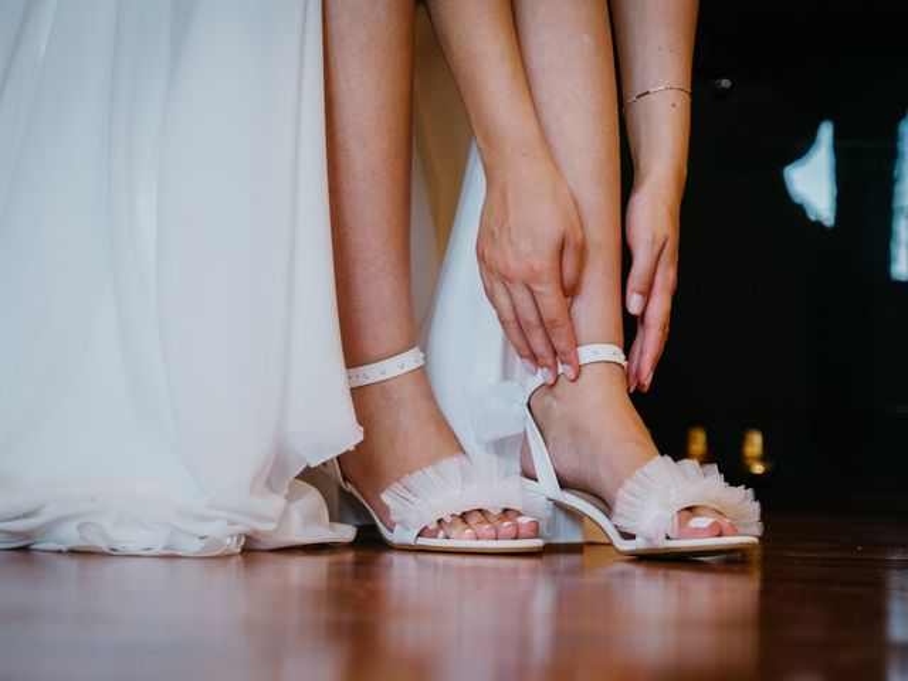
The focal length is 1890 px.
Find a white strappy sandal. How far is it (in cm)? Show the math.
Pixel: (633, 497)
Edges: (474, 409), (749, 551)
Size in pixels = sqrt((749 - 474)^2 + (551 - 409)^2) = 309 px
Actual size ≈ 22.9 cm
Distance from the camera = focal length * actual size / size in pixels = 1890 * 22.9 / 309 = 140.1 cm
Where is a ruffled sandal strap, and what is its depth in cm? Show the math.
Pixel: (678, 494)
Edges: (616, 500), (758, 502)
Size in pixels = sqrt((758 - 616)^2 + (502 - 500)^2) = 142 px
Actual size ≈ 10.4 cm
Distance from the camera = focal length * actual size / size in pixels = 1890 * 10.4 / 142 = 138.4 cm
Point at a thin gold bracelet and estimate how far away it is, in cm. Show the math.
Pixel: (653, 92)
Edges: (622, 107), (690, 88)
Size in pixels = sqrt((690 - 622)^2 + (107 - 88)^2) = 71 px
Actual size ≈ 5.9 cm
Distance from the camera = focal length * actual size / size in pixels = 1890 * 5.9 / 71 = 157.1 cm
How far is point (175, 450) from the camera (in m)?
1.435
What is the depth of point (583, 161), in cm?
151.1
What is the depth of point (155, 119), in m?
1.505
